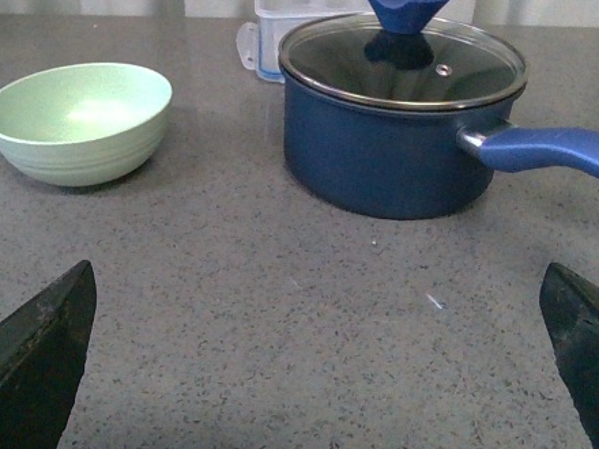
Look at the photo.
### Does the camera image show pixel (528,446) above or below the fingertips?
Below

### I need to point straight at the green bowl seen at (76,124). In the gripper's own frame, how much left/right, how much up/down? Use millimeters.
Left: 165 mm, down: 135 mm

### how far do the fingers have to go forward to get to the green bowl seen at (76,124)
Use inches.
12.9 in

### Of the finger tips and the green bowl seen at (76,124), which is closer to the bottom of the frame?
The finger tips

